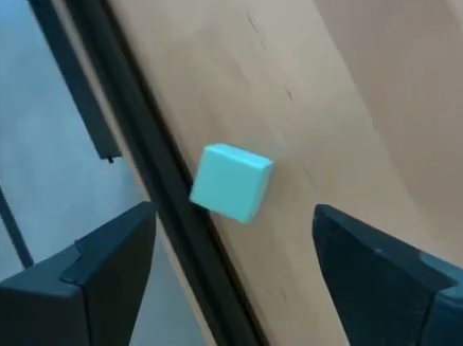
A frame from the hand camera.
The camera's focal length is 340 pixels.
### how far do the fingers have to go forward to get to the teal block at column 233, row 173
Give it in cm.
Around 5.3 cm

